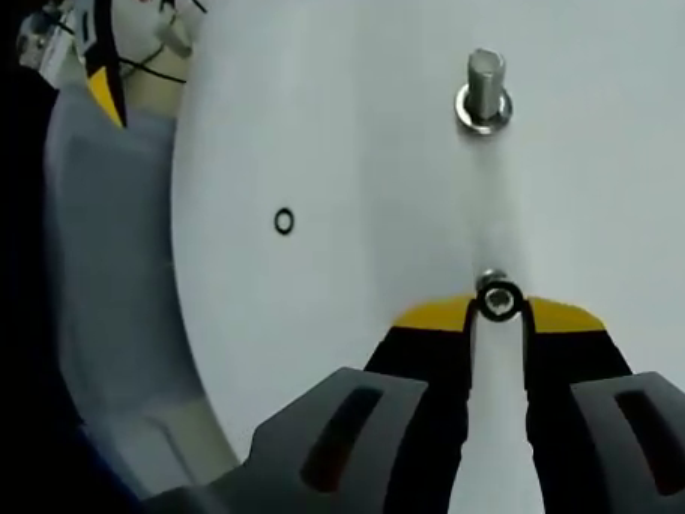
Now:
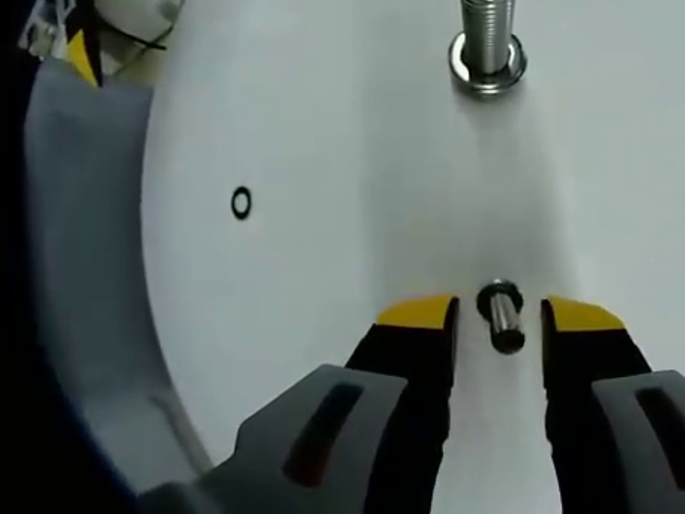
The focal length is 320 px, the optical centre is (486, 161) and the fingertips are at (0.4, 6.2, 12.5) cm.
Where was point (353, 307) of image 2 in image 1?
[369, 311]
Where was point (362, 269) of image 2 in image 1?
[381, 279]
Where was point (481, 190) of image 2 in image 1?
[480, 210]
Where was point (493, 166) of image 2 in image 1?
[489, 191]
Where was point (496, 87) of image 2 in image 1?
[490, 129]
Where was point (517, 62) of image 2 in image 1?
[506, 108]
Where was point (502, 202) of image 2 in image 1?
[496, 220]
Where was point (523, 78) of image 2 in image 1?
[511, 121]
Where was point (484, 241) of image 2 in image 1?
[480, 252]
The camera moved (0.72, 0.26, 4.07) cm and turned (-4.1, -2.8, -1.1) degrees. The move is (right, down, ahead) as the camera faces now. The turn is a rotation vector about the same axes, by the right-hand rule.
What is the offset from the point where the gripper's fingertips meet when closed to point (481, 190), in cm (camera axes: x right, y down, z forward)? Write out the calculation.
Same point in image 1: (480, 210)
Lens distortion: small
With the camera's turn undone = (480, 210) rotated by (4.1, 2.8, 1.1) degrees = (495, 187)
Shift in x = 495 − 481 = 14 px
Pixels from centre = 495 − 486 = 9 px
Depth = (focal length × move right − pixels from centre × move ahead) / shift = (320 × 0.72 − 9 × 4.07) / 14 = (230.4 − 36.63) / 14 = 193.77 / 14 = 13.8 cm
Right of the camera = (x − centre x) × depth / focal length = (481 − 486) × 13.8 / 320 = -0.2 cm
Down from the camera = (y − centre y) × depth / focal length = (190 − 161) × 13.8 / 320 = 1.3 cm
Offset = (right, down, depth) − fingertips = (-0.2, 1.3, 13.8) − (0.4, 6.2, 12.5) = (-0.6, -4.9, 1.3) cm
Between the fingers? no
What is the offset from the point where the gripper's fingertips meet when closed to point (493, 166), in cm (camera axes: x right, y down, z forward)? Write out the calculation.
Same point in image 1: (489, 191)
Lens distortion: small
With the camera's turn undone = (489, 191) rotated by (4.1, 2.8, 1.1) degrees = (504, 168)
Shift in x = 504 − 493 = 11 px
Pixels from centre = 504 − 486 = 18 px
Depth = (focal length × move right − pixels from centre × move ahead) / shift = (320 × 0.72 − 18 × 4.07) / 11 = (230.4 − 73.26) / 11 = 157.14 / 11 = 14.3 cm
Right of the camera = (x − centre x) × depth / focal length = (493 − 486) × 14.3 / 320 = 0.3 cm
Down from the camera = (y − centre y) × depth / focal length = (166 − 161) × 14.3 / 320 = 0.2 cm
Offset = (right, down, depth) − fingertips = (0.3, 0.2, 14.3) − (0.4, 6.2, 12.5) = (-0.1, -6.0, 1.8) cm
Between the fingers? no
